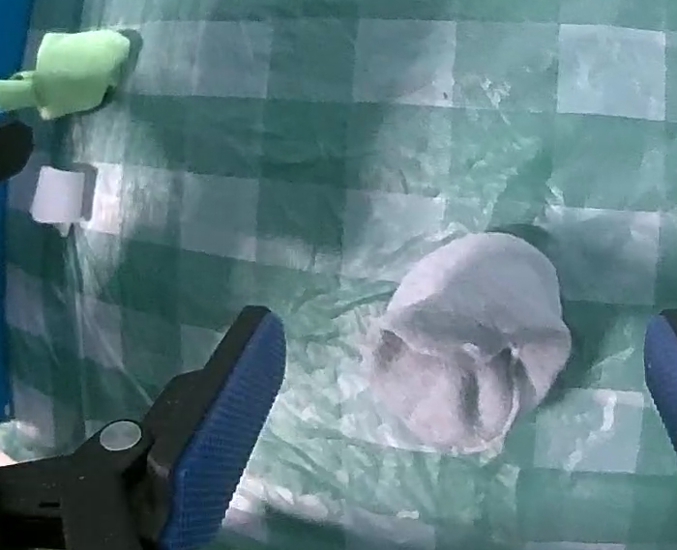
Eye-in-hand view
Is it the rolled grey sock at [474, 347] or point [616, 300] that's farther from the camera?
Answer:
Point [616, 300]
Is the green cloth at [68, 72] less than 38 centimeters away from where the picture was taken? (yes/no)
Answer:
Yes
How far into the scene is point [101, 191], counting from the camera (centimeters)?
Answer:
Approx. 24.8 centimeters
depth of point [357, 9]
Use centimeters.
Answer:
Approx. 19.5 centimeters
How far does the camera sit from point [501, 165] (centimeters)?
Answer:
Approx. 18.2 centimeters
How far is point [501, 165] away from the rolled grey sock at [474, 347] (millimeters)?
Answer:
Approx. 67 millimeters
